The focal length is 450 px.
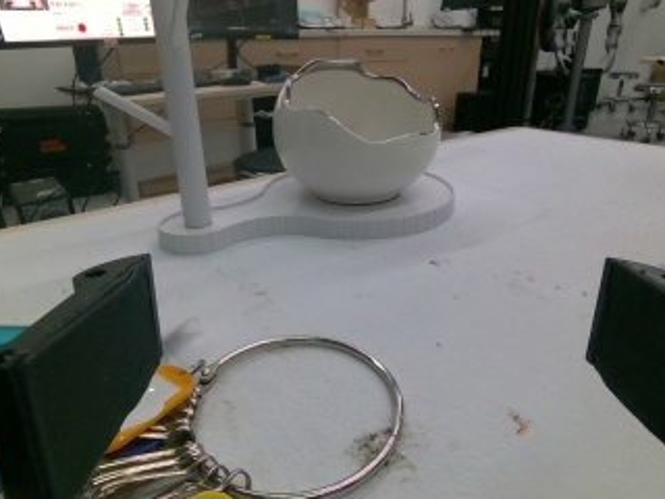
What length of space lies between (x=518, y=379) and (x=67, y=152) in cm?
262.8

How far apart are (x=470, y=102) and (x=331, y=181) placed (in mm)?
3417

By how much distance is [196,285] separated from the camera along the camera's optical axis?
10.85 inches

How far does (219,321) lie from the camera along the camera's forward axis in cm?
23.9

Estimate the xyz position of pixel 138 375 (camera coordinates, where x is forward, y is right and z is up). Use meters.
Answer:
(0.080, -0.035, -0.023)

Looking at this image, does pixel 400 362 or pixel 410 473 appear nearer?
pixel 410 473

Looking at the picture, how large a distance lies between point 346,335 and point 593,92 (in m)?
4.239

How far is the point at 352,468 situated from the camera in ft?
0.506

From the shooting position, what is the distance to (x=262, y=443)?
0.539 feet

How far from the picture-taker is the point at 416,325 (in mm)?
234

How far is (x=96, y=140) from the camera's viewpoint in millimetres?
2336

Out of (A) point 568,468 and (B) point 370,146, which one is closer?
(A) point 568,468

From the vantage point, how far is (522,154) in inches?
23.10

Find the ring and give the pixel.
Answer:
[304,416]

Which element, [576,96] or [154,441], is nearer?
[154,441]

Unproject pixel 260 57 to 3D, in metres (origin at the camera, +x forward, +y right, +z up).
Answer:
(2.261, -0.362, 0.968)

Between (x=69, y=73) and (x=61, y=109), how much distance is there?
61.2cm

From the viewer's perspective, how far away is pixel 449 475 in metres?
0.152

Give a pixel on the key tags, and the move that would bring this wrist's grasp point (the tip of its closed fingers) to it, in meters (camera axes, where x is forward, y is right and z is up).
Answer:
[158, 394], offset (0.057, -0.075, -0.048)

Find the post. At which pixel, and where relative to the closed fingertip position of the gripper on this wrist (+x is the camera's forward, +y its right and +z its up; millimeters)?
(181,115), offset (181, -108, 96)
